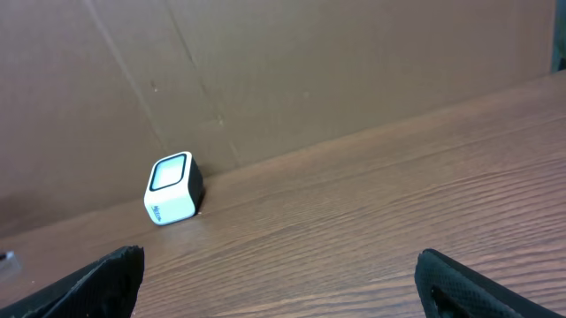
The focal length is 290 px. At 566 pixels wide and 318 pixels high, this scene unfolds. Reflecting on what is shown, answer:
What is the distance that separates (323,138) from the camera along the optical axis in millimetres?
623

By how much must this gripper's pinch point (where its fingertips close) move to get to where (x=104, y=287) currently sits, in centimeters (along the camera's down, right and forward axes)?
(0.0, -4.7, -1.9)

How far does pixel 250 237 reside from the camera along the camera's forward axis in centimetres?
41.6

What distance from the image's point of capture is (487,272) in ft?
0.844

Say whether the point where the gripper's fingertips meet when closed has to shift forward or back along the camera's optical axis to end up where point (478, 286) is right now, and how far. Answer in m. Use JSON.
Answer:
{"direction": "back", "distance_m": 0.028}

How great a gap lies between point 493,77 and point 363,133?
27.4 centimetres

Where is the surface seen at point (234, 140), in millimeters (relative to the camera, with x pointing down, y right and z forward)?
(-39, -100, 631)

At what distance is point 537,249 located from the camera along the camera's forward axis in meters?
0.261

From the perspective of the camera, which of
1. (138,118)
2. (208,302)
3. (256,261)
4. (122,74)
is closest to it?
(208,302)

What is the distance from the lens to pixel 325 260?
1.092 ft

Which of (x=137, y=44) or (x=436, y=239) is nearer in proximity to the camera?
(x=436, y=239)

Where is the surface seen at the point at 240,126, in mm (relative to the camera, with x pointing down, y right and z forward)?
(-67, -87, 617)

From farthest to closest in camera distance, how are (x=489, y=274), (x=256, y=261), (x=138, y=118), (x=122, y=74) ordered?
(x=138, y=118) → (x=122, y=74) → (x=256, y=261) → (x=489, y=274)

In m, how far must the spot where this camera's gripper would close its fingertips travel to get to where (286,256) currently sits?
0.277

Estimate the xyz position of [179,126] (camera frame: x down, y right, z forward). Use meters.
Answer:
(-0.068, -0.220, 0.622)

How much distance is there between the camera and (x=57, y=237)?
2.125 ft

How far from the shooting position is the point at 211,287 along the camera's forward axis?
354mm

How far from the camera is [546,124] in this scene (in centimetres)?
41.9

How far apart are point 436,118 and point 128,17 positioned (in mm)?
614

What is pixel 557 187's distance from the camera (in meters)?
0.314

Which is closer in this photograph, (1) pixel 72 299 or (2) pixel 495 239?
(1) pixel 72 299

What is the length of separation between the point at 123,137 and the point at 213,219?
0.315 metres

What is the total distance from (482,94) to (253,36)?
1.549ft

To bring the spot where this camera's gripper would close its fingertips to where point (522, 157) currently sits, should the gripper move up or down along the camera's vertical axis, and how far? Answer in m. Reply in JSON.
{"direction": "up", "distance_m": 0.035}

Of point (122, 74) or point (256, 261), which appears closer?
point (256, 261)

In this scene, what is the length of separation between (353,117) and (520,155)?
0.291 meters

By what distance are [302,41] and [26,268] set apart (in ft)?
2.294
